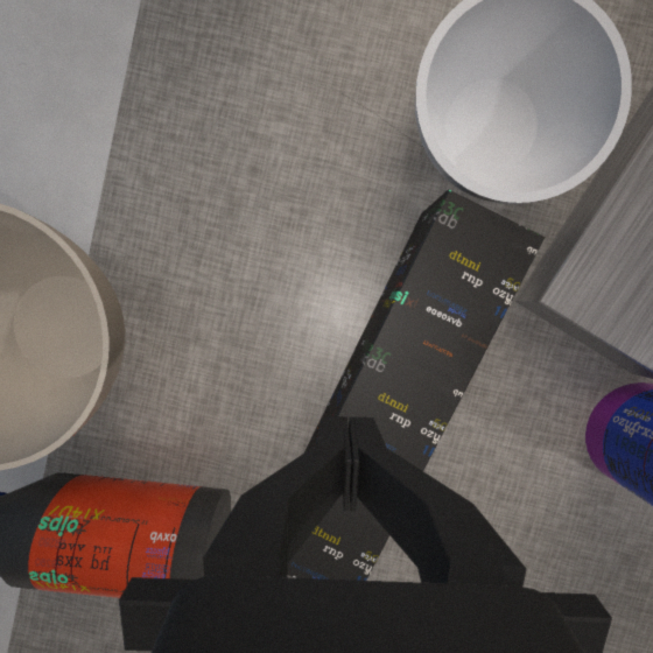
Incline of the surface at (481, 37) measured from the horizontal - 59 degrees
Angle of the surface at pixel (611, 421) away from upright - 1 degree
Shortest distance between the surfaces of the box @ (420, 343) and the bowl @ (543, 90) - 0.7 cm
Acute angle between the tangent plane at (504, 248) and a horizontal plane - 0 degrees
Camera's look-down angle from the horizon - 85 degrees
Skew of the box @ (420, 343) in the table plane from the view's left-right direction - 64 degrees
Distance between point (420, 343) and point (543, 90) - 15.6 cm
